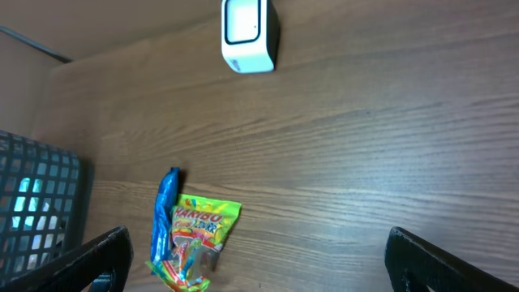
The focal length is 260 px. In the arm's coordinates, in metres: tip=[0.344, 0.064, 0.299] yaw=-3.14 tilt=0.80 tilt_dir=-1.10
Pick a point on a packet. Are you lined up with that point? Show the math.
Packet: pixel (204, 216)
Spot straight below the gripper: (351, 222)
Error right in the image ≈ -0.232 m
Error up in the image ≈ 0.007 m
Image right, in the arm's axes = (cos(yaw), sin(yaw)) = (cos(-3.14), sin(-3.14)) = (-1.000, -0.002)
Image up, in the arm's axes = (-sin(yaw), cos(yaw)) = (0.002, -1.000)
Move = error right · image right + error up · image up = -0.232 · (-1.000, -0.002) + 0.007 · (0.002, -1.000) = (0.232, -0.007) m
Target = tip + move = (0.344, 0.064) + (0.232, -0.007) = (0.576, 0.057) m
Distance to move = √(0.232² + (-0.007)²) = 0.232 m
Lined up (within 0.02 m)? 0.232 ≥ 0.02, so no
